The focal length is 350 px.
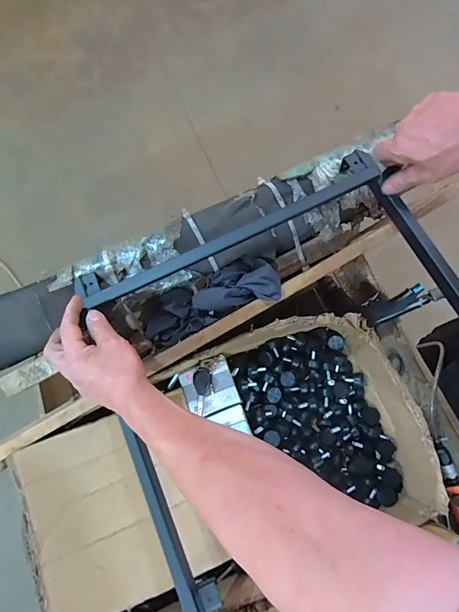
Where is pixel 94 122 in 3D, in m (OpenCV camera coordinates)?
(-0.677, -0.921, 1.774)

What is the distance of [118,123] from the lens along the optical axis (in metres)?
1.769

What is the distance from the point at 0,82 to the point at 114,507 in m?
2.454

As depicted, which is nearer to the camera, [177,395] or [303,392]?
[177,395]

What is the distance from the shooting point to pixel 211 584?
0.419m

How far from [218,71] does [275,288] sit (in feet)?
5.583

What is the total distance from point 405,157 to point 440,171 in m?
0.043

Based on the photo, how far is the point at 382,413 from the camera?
1.984 ft

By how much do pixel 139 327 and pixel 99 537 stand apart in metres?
0.303

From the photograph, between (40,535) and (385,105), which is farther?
(385,105)

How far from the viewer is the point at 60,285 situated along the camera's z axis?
0.545 meters

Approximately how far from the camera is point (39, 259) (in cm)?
161.7

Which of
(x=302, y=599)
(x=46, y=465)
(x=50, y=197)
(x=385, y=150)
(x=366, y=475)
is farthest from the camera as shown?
(x=50, y=197)

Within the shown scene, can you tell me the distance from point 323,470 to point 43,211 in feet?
5.523

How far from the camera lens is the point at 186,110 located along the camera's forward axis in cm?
175.4

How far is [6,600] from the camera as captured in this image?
1.228 metres

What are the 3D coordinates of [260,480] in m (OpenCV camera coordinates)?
(0.026, 0.147, 0.297)

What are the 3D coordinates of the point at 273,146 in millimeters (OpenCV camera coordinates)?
(231, -831, 1834)

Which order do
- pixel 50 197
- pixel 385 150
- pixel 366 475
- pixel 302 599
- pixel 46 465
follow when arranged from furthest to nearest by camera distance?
1. pixel 50 197
2. pixel 366 475
3. pixel 46 465
4. pixel 385 150
5. pixel 302 599

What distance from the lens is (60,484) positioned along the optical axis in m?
0.503

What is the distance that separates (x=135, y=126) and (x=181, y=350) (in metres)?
1.615

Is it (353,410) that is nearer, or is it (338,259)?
(338,259)

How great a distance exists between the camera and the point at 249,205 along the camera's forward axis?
0.561 m
